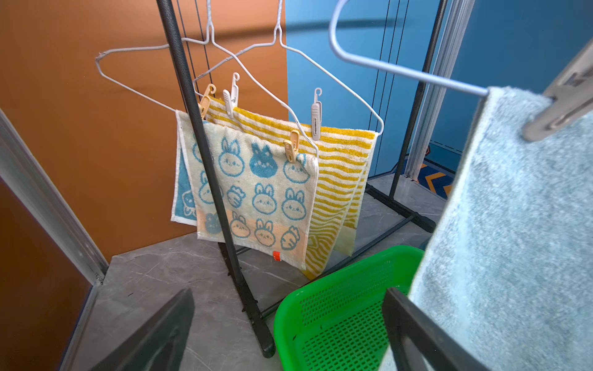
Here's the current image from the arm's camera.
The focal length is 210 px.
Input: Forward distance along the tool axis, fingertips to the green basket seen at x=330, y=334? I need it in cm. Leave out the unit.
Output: 18.6
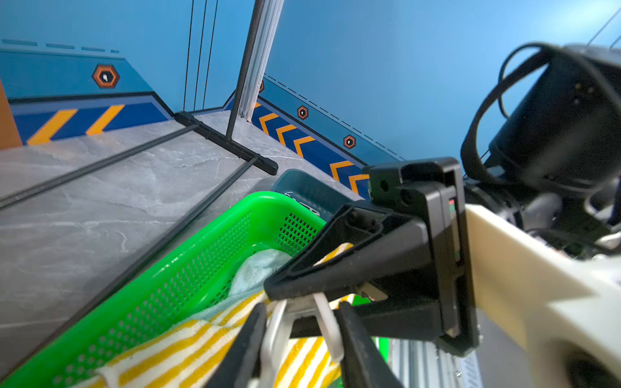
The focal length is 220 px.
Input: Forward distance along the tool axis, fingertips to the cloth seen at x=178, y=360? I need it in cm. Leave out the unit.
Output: 4.8
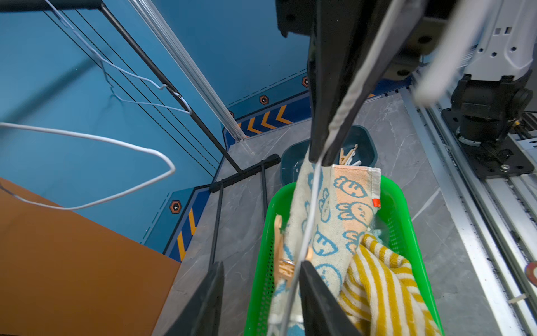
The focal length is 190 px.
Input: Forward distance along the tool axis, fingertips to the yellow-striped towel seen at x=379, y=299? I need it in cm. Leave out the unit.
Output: 7.1
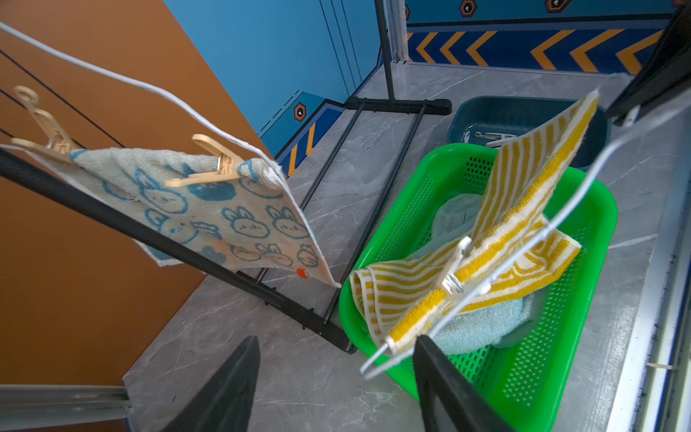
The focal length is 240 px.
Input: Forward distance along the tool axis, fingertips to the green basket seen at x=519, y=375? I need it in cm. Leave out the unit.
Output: 12.4
